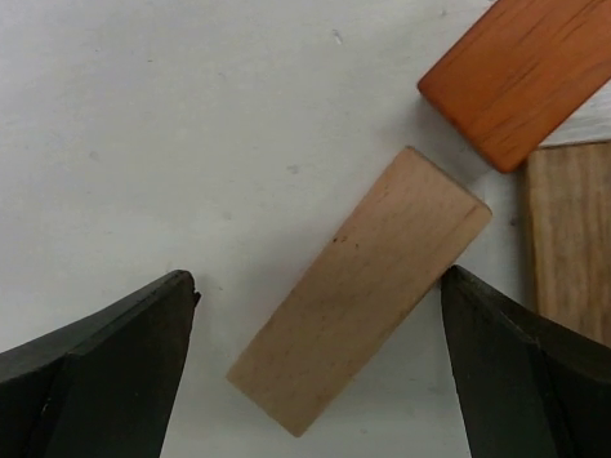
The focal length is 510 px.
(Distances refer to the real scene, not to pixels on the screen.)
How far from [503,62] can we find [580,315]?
0.069 meters

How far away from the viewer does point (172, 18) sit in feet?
0.525

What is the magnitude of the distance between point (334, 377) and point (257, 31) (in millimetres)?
106

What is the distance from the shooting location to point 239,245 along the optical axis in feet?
0.545

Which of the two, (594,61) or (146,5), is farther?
(146,5)

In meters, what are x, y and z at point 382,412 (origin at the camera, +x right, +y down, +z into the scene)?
(0.025, 0.059, 0.163)

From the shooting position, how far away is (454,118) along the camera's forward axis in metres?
0.116

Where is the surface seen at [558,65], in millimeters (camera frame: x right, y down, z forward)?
(56, -36, 108)

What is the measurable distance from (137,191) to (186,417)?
8.0 cm

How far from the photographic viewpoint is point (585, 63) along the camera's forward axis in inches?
4.18

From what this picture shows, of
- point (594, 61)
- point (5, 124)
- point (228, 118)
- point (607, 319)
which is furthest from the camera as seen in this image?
point (5, 124)

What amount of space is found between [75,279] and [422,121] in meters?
0.131

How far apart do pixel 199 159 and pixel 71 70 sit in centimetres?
5.4

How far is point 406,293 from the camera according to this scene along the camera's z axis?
14.1 cm

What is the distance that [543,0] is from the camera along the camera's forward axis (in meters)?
0.106

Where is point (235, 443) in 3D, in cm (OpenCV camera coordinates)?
(-2.4, 7.4, 17.9)

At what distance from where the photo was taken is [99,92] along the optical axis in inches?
6.72

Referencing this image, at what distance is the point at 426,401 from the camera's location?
6.24 inches

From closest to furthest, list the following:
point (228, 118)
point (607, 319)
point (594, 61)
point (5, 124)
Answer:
point (594, 61)
point (607, 319)
point (228, 118)
point (5, 124)

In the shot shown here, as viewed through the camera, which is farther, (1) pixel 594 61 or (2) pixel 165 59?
(2) pixel 165 59

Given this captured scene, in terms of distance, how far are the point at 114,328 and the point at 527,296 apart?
4.35 inches

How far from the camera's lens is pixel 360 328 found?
146 mm
